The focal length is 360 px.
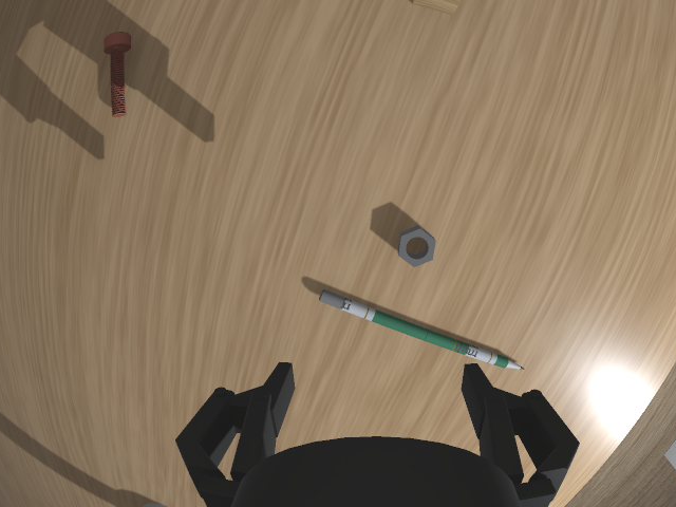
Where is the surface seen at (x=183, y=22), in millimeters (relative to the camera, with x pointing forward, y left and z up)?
(179, 101, 143)

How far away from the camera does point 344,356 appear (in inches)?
8.87

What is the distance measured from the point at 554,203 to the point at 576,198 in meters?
0.017

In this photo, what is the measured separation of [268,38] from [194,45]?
0.048 m

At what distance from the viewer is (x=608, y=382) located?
214mm

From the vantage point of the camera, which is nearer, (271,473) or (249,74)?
(271,473)

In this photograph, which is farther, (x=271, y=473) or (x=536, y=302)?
(x=536, y=302)

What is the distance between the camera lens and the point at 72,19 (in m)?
0.181

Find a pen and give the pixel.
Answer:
(414, 330)

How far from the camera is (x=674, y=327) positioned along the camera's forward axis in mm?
196

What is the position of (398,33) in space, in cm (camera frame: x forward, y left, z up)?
(17.1, -3.1, 12.2)

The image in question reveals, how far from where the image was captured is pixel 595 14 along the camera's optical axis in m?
0.149

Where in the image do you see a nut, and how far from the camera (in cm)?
[424,254], 19.6 cm

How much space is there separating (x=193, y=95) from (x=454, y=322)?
0.213 metres

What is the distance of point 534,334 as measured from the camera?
20.9cm

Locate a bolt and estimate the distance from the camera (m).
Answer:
[117, 52], 0.174 m

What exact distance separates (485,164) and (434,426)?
18.5cm

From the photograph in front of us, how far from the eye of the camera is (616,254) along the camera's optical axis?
18.9cm

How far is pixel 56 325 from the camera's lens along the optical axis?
9.90 inches

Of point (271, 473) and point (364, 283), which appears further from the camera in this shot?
point (364, 283)
